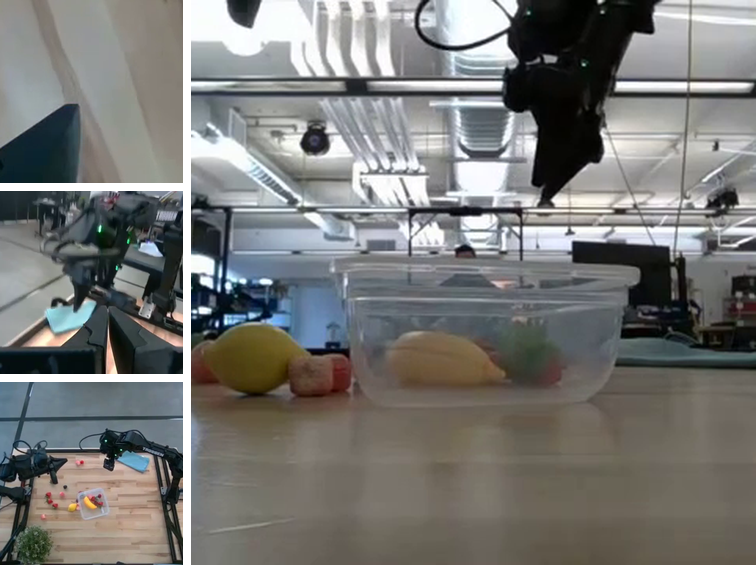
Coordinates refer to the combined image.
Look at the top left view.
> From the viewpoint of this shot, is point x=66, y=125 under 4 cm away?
no
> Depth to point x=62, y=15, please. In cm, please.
Depth: 30.5 cm.
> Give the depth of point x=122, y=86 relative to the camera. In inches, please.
Approximately 11.9 in.
